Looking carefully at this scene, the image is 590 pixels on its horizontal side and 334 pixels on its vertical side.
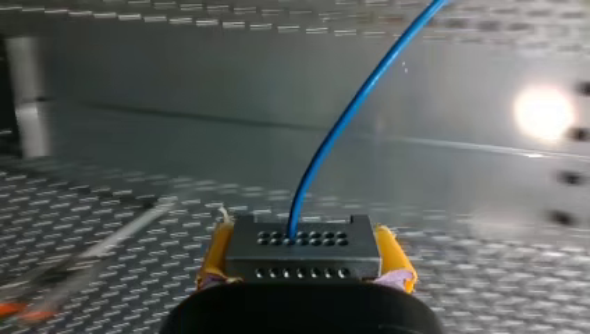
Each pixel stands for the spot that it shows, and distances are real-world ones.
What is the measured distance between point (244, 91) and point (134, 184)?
0.12m

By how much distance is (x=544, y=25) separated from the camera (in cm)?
27.0

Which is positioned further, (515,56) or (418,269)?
(418,269)

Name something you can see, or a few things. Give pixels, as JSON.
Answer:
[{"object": "blue cable", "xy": [348, 118]}, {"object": "connector", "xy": [302, 255]}]

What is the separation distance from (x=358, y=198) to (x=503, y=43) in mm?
143

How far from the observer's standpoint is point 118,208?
0.36 metres

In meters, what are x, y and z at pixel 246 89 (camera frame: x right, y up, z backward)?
(-0.037, 0.066, -0.313)

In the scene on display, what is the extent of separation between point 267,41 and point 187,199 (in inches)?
5.61

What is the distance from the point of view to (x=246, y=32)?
302 mm

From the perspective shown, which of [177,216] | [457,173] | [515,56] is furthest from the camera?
[177,216]

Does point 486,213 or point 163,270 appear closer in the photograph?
point 486,213

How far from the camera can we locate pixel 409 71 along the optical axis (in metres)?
0.29

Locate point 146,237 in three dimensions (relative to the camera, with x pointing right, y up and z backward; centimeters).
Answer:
(-12.9, -5.0, -36.1)

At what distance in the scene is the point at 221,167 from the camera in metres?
0.33

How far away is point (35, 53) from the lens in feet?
1.09

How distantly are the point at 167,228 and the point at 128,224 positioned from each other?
54mm

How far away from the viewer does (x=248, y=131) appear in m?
0.32

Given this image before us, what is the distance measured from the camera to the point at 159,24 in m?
0.31
